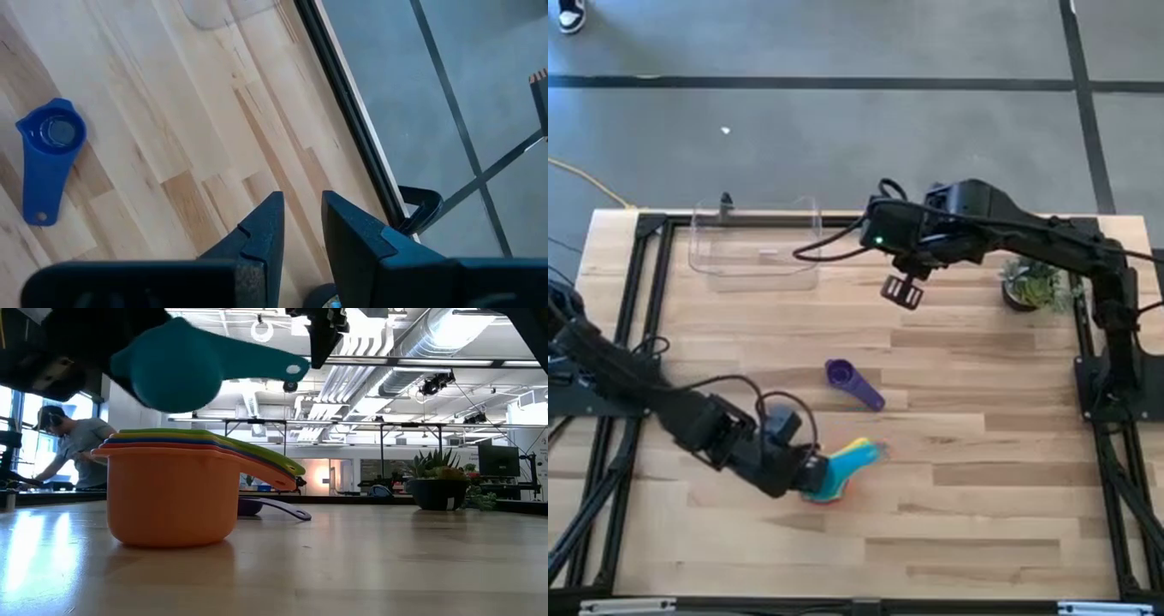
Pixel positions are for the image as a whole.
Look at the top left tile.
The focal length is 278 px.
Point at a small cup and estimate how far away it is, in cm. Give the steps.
Location: (47, 158)
Endpoints: (49, 102), (57, 218)
Span in pixels = sqrt((57 - 49)**2 + (218 - 102)**2) = 116 px
Physical span ~ 12.3 cm
Depth = focal length * physical span / span in pixels = 278 * 12.3 / 116 = 29.5 cm
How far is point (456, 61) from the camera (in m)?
1.757
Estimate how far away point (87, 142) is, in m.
0.310
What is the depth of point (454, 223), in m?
1.733
